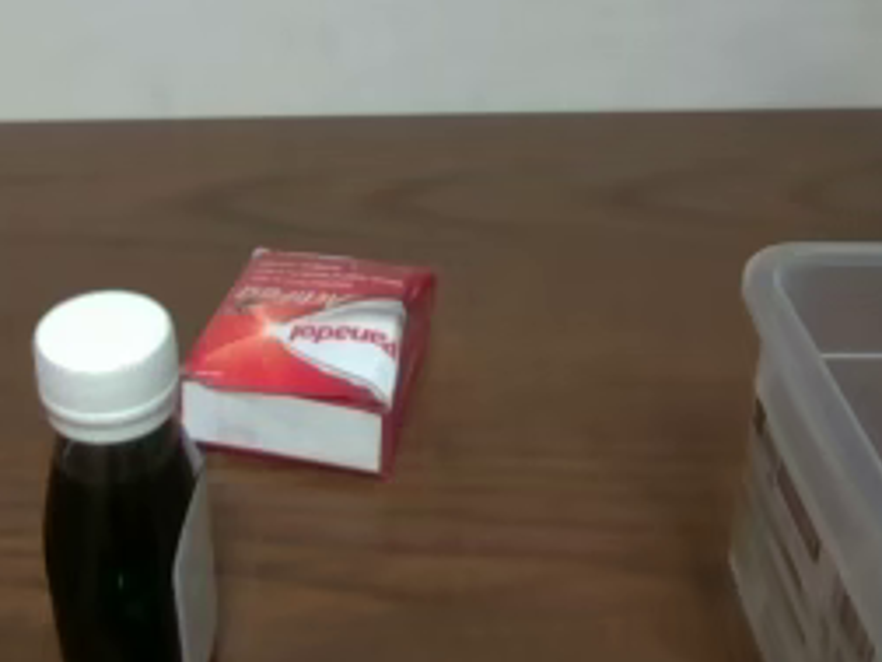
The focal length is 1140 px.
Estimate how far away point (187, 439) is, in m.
0.263
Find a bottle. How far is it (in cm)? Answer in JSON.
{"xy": [131, 499], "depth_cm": 24.8}
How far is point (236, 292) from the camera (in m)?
0.403
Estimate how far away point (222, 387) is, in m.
0.368
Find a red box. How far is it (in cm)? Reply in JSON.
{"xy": [299, 366], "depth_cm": 36.6}
